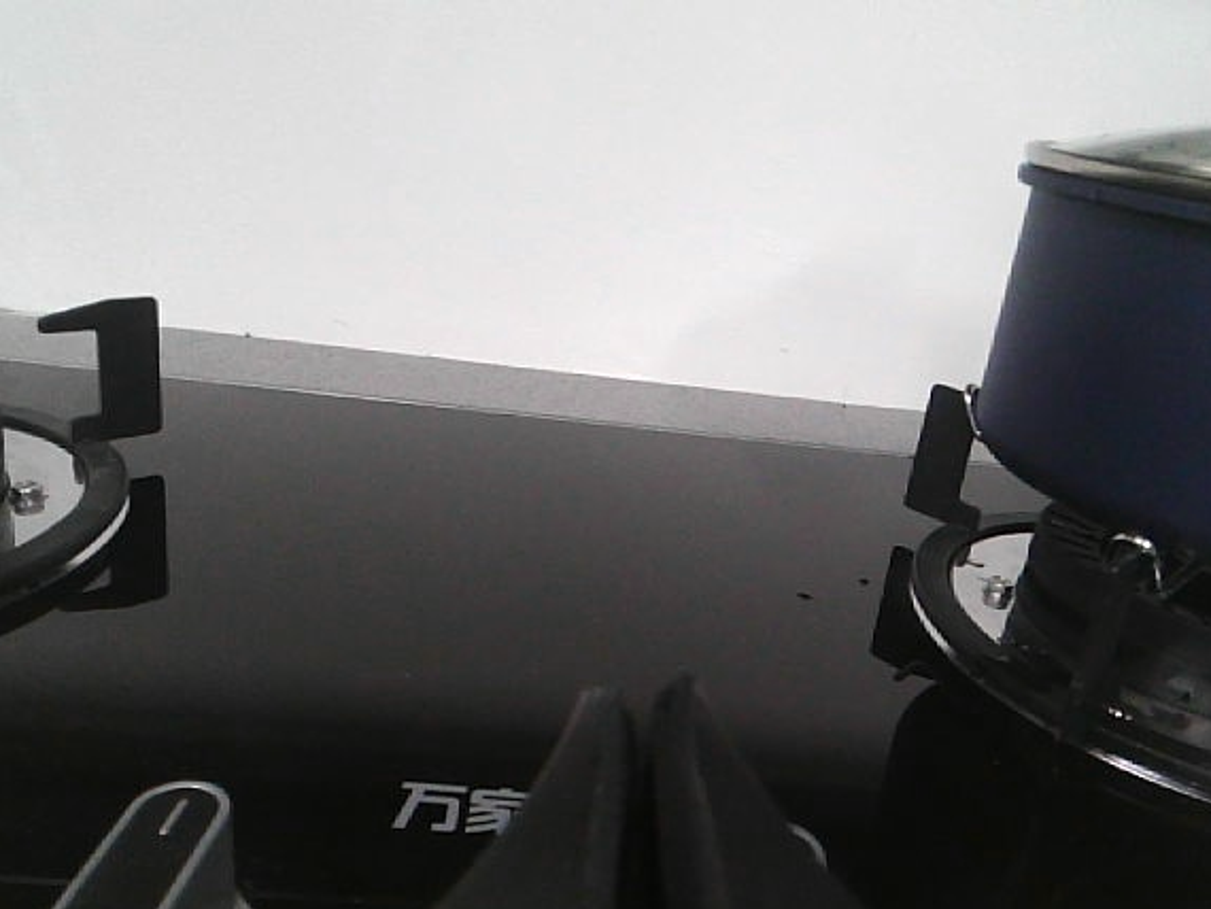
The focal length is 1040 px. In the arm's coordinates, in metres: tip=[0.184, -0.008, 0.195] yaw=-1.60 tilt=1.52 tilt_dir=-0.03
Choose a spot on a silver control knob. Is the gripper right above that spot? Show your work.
Silver control knob: at (145, 903)
Spot straight below the gripper: below the picture
Gap right in the picture ≈ -0.068 m
Gap up in the picture ≈ 0.024 m
Picture right, in the arm's axes = (cos(yaw), sin(yaw)) = (cos(-1.60), sin(-1.60)) = (-0.029, -1.000)
Picture up, in the arm's axes = (-sin(yaw), cos(yaw)) = (1.000, -0.029)
Move = gap right × picture right + gap up × picture up = -0.068 × (-0.029, -1.000) + 0.024 × (1.000, -0.029) = (0.026, 0.067) m
Goal = tip + move = (0.184, -0.008) + (0.026, 0.067) = (0.210, 0.059) m
Distance to move = √(0.026² + 0.067²) = 0.072 m
Lined up (within 0.02 m)? 0.072 ≥ 0.02, so no
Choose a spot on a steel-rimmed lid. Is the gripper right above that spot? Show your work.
Steel-rimmed lid: at (1175, 173)
Spot straight below the gripper: below the picture
Gap right in the picture ≈ 0.121 m
Gap up in the picture ≈ 0.162 m
Picture right, in the arm's axes = (cos(yaw), sin(yaw)) = (cos(-1.60), sin(-1.60)) = (-0.029, -1.000)
Picture up, in the arm's axes = (-sin(yaw), cos(yaw)) = (1.000, -0.029)
Move = gap right × picture right + gap up × picture up = 0.121 × (-0.029, -1.000) + 0.162 × (1.000, -0.029) = (0.158, -0.126) m
Goal = tip + move = (0.184, -0.008) + (0.158, -0.126) = (0.342, -0.134) m
Distance to move = √(0.158² + (-0.126)²) = 0.202 m
Lined up (within 0.02 m)? 0.202 ≥ 0.02, so no
